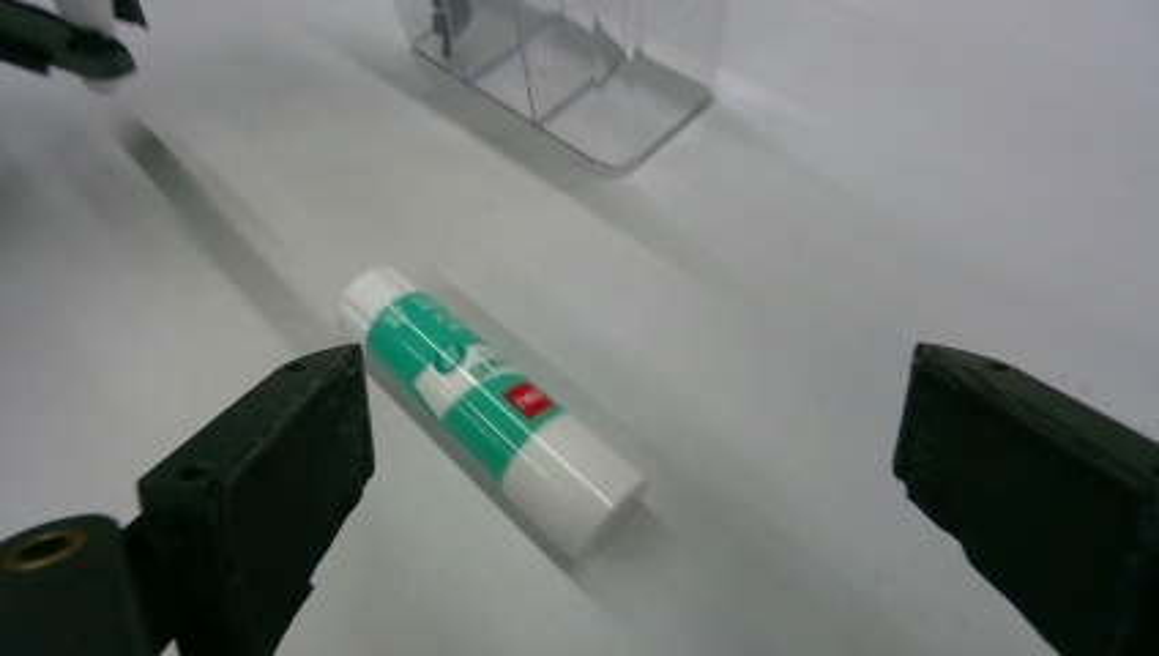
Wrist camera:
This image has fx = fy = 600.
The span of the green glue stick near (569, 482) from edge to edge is 2 cm.
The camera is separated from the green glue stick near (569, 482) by 13 cm.
